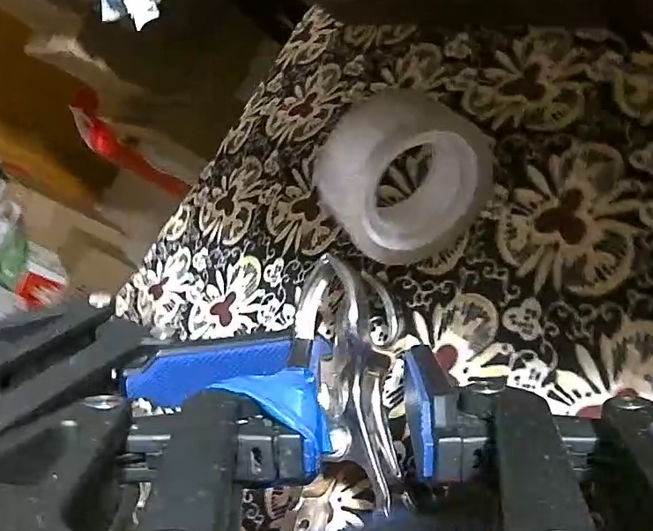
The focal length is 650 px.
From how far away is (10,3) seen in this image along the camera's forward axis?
1.01 m

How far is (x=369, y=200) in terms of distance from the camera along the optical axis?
0.513 feet

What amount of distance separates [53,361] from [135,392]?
24 millimetres

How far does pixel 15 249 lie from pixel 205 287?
69.80 inches

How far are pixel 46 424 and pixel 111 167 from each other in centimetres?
228.8

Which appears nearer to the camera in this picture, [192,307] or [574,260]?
[574,260]

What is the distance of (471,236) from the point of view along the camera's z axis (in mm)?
170

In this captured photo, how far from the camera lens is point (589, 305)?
13.7cm

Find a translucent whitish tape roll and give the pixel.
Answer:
(408,176)

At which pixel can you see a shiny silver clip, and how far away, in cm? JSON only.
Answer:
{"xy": [359, 399], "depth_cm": 13.5}

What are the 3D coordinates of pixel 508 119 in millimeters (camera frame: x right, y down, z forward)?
(50, -40, 174)

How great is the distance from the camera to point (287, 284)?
0.701 ft

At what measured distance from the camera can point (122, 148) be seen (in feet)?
4.89

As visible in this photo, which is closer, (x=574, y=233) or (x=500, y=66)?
(x=574, y=233)

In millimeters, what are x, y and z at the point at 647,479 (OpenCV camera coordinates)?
(36, 26, 67)

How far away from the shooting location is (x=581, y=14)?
15.5 cm

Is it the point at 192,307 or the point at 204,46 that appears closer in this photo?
the point at 192,307

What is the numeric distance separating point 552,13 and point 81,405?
0.15m

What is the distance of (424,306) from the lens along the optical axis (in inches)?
6.75
